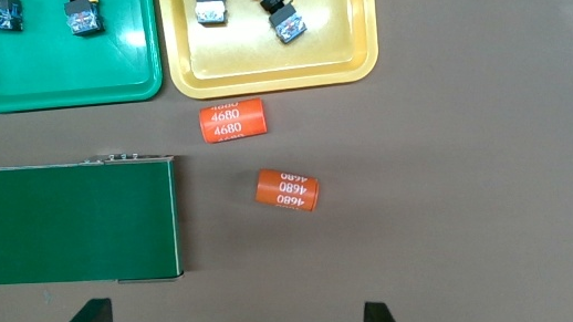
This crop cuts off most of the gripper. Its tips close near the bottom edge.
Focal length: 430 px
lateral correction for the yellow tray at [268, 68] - right by 1.2 cm
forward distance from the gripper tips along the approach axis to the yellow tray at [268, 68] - 42.5 cm
